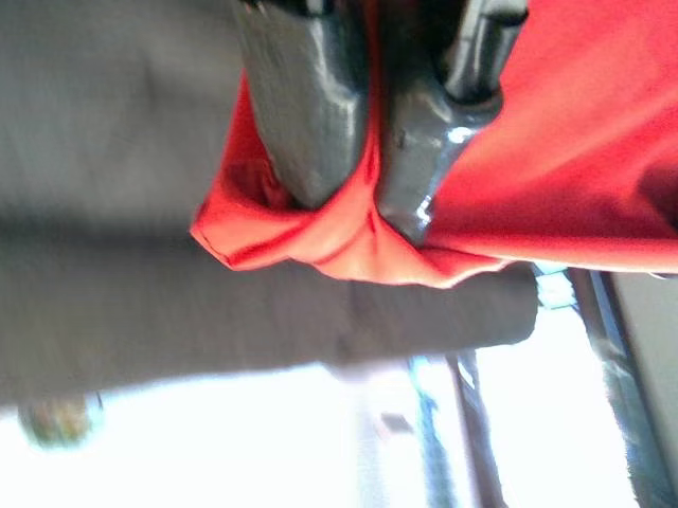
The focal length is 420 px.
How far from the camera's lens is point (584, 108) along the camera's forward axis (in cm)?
10.6

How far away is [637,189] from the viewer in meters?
0.117

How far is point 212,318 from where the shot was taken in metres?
0.549

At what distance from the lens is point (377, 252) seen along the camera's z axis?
8.1cm

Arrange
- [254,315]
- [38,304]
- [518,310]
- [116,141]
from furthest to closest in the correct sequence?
[518,310] > [254,315] > [116,141] > [38,304]

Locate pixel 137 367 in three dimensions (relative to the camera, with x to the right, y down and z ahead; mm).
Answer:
(-248, 138, 497)

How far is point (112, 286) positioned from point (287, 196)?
1.610 feet

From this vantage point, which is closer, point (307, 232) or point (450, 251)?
point (307, 232)

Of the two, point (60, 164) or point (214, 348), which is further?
point (214, 348)

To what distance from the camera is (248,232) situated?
0.251 ft

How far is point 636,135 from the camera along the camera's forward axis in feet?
0.372

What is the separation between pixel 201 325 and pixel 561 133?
510 millimetres

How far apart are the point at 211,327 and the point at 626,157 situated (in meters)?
0.516

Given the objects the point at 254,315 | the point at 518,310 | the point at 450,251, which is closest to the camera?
the point at 450,251

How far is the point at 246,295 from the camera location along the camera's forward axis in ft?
1.916

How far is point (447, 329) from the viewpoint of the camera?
33.85 inches

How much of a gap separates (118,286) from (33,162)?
16.2 cm

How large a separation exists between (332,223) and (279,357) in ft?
1.931

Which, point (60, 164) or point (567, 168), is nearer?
point (567, 168)

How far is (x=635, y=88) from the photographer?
0.109m

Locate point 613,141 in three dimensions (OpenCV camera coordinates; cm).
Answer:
(7.4, -3.1, 11.2)

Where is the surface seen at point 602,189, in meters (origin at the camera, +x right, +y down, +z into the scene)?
(0.072, -0.018, 0.114)

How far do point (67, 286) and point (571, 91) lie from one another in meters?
0.512
